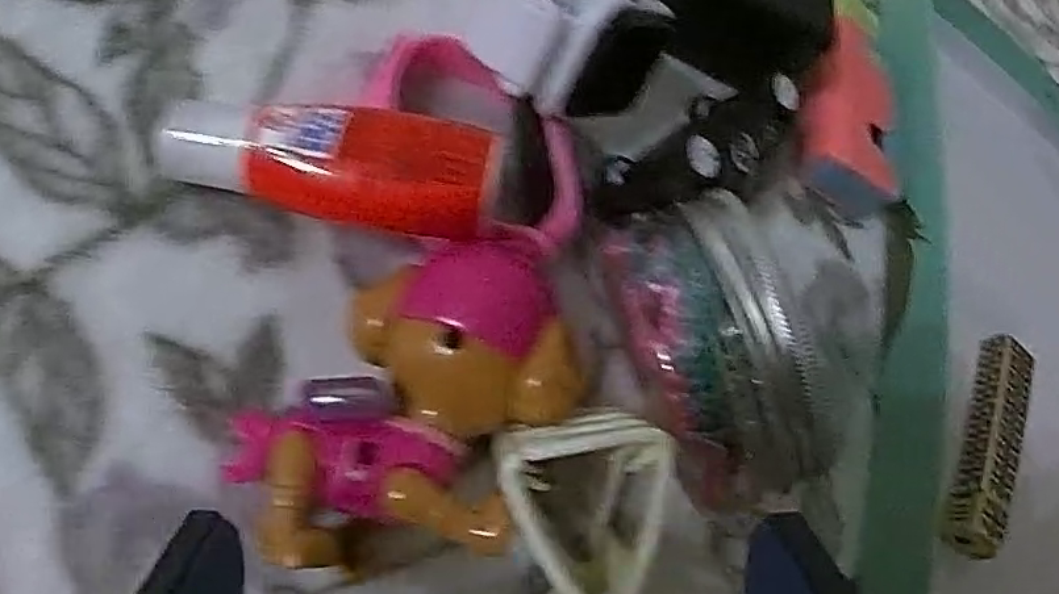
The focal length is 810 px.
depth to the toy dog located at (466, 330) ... 15.7 cm
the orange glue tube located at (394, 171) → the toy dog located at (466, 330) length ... 3.6 cm
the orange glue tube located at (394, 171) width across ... 2.4 cm
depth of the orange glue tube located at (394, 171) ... 16.2 cm
